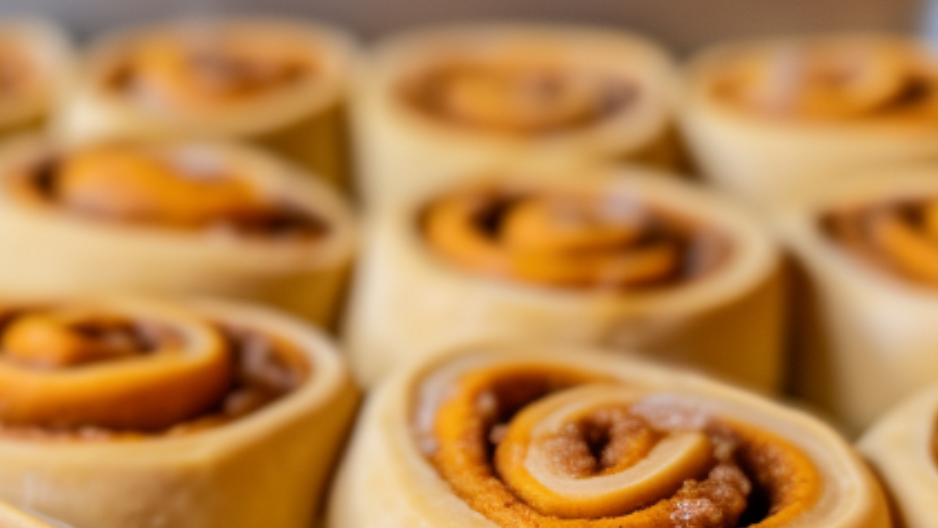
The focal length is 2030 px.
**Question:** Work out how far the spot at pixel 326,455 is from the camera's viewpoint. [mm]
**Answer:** 285 millimeters

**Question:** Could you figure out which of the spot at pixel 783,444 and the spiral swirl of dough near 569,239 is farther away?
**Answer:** the spiral swirl of dough near 569,239

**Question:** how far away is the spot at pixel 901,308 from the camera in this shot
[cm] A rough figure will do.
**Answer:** 31 centimeters

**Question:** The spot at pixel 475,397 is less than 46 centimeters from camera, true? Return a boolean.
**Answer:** true

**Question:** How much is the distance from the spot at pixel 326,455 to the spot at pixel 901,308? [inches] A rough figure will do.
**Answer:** 4 inches

